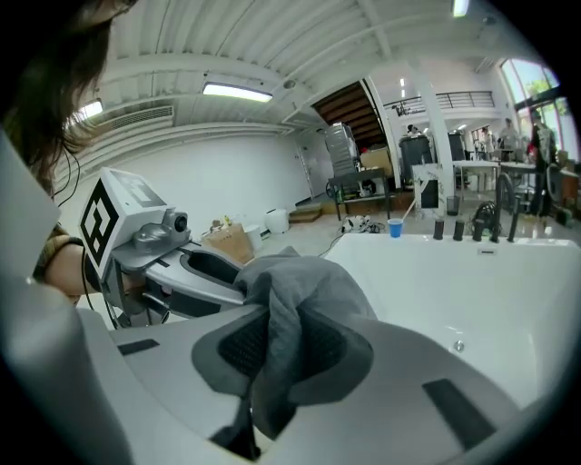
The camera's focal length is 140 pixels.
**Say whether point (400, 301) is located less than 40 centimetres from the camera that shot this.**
no

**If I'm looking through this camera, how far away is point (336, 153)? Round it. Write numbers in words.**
two hundred sixty-four centimetres

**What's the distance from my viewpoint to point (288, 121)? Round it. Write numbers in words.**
two hundred eighty-five centimetres

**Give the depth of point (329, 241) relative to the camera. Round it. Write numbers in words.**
two hundred five centimetres

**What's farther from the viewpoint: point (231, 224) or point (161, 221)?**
point (231, 224)

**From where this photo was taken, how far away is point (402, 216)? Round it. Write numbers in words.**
one hundred eighty-six centimetres

